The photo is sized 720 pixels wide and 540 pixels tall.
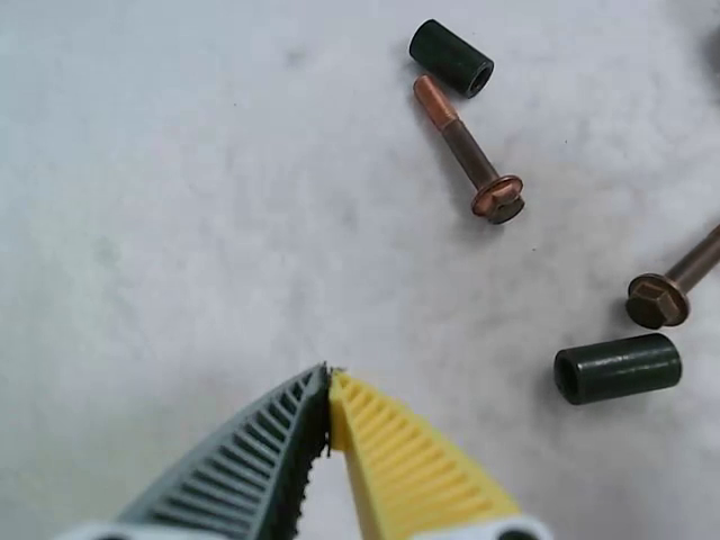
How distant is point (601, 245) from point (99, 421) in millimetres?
203

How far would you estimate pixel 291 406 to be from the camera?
0.381 feet

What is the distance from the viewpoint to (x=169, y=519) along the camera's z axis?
3.31 inches

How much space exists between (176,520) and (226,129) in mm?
184

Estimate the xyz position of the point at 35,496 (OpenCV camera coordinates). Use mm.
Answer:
(-111, 76, 172)

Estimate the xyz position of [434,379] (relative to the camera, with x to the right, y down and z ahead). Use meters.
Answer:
(0.027, 0.039, 0.186)

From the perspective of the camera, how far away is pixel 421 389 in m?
0.18

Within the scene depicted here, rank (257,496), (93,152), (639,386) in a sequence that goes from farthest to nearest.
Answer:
1. (93,152)
2. (639,386)
3. (257,496)

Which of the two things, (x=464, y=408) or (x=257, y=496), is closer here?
(x=257, y=496)

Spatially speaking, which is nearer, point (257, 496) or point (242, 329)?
point (257, 496)

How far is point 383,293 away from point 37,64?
209mm

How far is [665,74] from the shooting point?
9.31 inches

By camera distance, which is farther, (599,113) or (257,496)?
(599,113)

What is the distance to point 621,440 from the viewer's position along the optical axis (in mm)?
175

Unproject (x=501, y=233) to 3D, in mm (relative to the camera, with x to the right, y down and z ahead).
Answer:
(57, -16, 207)

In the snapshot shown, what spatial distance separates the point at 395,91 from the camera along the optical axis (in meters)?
0.24

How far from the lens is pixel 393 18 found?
256 mm

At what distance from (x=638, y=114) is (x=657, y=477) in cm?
15.3

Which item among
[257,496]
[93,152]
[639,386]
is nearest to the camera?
[257,496]

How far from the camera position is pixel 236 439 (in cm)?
10.3

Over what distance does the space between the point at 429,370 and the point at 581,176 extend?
4.23 inches

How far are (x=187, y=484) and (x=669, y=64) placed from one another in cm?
26.7

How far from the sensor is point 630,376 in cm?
17.0
